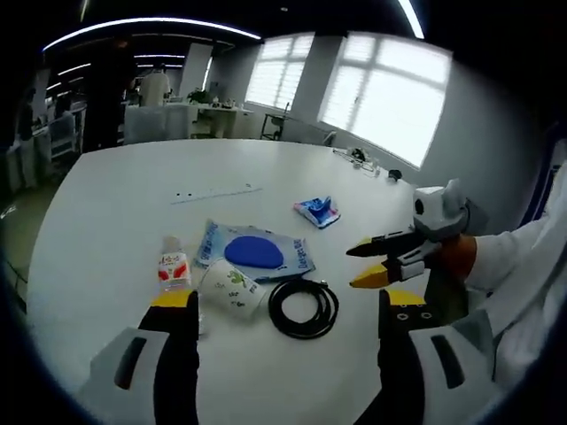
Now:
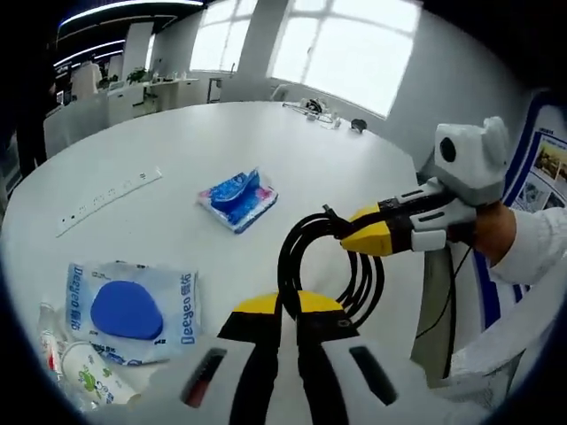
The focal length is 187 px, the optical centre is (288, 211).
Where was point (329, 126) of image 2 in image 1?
[370, 174]
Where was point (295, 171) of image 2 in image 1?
[349, 203]
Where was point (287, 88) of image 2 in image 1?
[336, 135]
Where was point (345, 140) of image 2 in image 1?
[384, 186]
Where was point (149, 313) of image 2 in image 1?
[275, 254]
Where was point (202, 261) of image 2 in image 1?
[303, 237]
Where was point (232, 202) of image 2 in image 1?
[317, 212]
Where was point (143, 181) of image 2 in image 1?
[250, 189]
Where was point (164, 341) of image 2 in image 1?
[286, 267]
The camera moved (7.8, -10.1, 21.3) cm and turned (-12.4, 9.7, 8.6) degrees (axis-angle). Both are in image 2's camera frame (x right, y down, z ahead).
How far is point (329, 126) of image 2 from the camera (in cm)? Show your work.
Same point in image 1: (370, 174)
Lens distortion: too large to triangulate
Depth ≈ 103.6 cm
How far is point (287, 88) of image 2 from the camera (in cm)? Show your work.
Same point in image 1: (336, 135)
Lens distortion: too large to triangulate
Depth ≈ 210.6 cm
